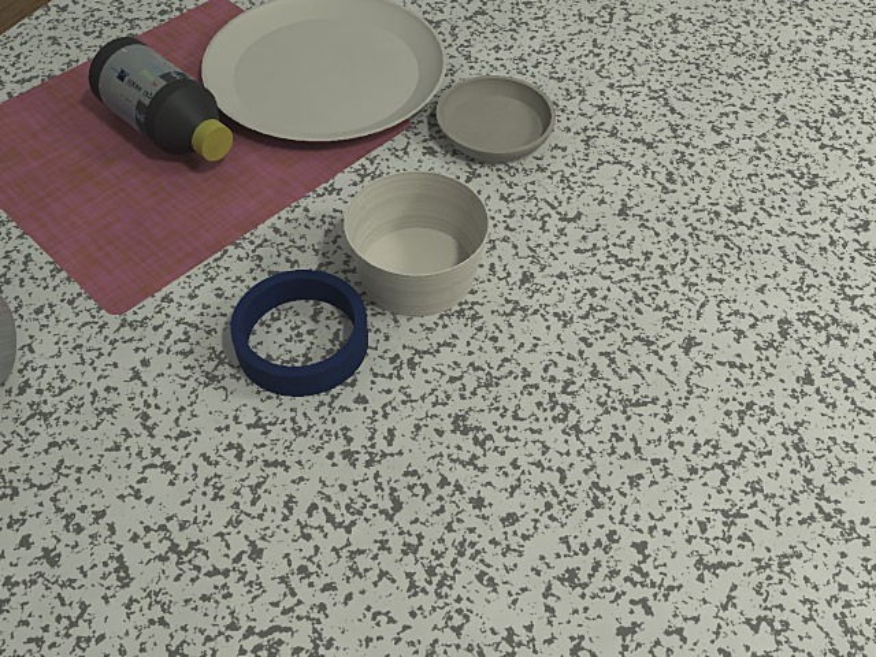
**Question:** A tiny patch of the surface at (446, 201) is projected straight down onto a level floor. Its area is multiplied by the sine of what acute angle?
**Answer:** about 9°

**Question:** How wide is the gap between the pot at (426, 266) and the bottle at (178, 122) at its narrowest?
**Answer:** about 13.8 cm

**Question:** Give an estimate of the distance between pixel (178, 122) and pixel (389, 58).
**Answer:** about 21.9 cm

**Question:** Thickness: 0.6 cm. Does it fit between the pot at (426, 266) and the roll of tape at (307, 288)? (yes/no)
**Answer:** yes

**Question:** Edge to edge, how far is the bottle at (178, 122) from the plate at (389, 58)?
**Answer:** about 0.9 cm

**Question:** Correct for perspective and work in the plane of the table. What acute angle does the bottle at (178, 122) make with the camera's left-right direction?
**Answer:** about 44°

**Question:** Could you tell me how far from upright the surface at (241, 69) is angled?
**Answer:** about 89°

